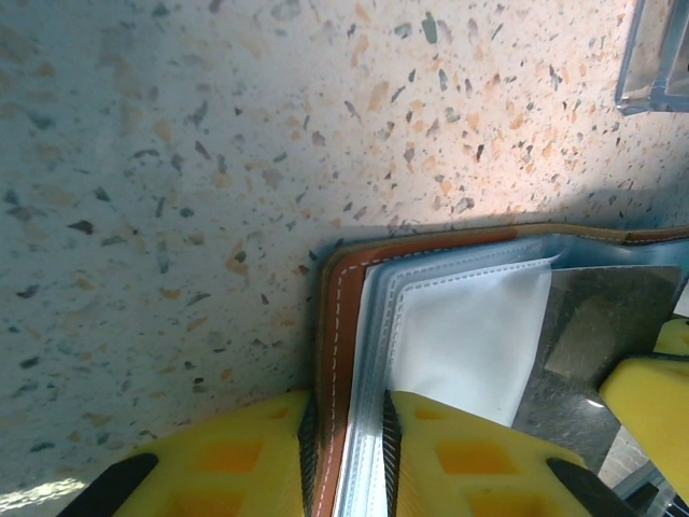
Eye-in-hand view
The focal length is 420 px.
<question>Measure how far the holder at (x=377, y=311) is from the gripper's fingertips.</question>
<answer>1.1 inches.</answer>
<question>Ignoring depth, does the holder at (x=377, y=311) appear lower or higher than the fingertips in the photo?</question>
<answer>Higher.</answer>
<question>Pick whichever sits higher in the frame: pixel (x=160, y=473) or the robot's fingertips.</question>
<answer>The robot's fingertips.</answer>
